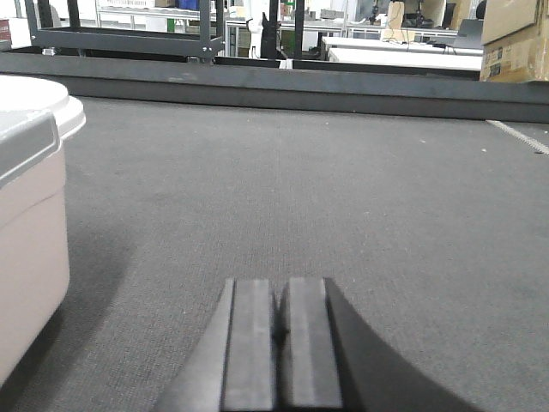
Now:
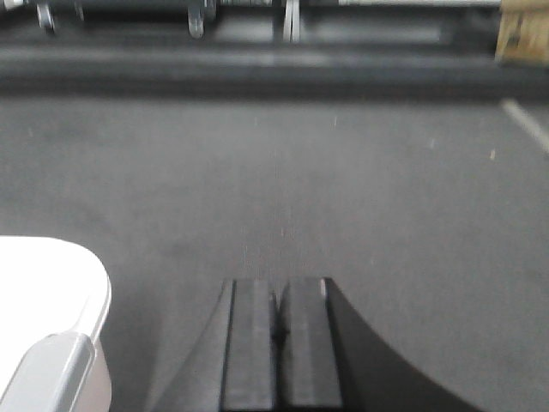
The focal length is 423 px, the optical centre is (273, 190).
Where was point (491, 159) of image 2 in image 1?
[483, 151]
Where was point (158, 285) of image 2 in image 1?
[134, 221]
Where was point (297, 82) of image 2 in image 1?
[290, 91]
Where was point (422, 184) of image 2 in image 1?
[415, 165]
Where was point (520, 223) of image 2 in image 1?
[518, 194]
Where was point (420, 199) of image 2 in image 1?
[414, 174]
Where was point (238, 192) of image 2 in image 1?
[227, 163]
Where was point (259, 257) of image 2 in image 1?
[246, 206]
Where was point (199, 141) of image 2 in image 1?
[190, 129]
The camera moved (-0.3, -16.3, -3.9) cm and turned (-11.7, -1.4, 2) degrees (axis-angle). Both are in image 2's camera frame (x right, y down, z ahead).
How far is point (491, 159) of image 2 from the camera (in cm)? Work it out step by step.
Match in image 1: (483, 151)
Lens distortion: small
With the camera's turn undone = (483, 151) rotated by (11.7, 1.4, -2) degrees = (502, 52)
Parallax in y = 52 - 159 = -107 px
Pixels from centre = 52 - 190 = -138 px
Depth = (focal length · move down - pixels from centre · move ahead) / parallax = (423 · (-16.3) - (-138) · (-3.9)) / (-107) = (-6894.9 - 538.2) / (-107) = -7433.1 / (-107) = 69.5 cm
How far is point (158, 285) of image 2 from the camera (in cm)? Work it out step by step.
Match in image 1: (134, 221)
Lens distortion: small
With the camera's turn undone = (134, 221) rotated by (11.7, 1.4, -2) degrees = (144, 139)
Parallax in y = 139 - 285 = -146 px
Pixels from centre = 139 - 190 = -51 px
Depth = (focal length · move down - pixels from centre · move ahead) / parallax = (423 · (-16.3) - (-51) · (-3.9)) / (-146) = (-6894.9 - 198.9) / (-146) = -7093.8 / (-146) = 48.6 cm
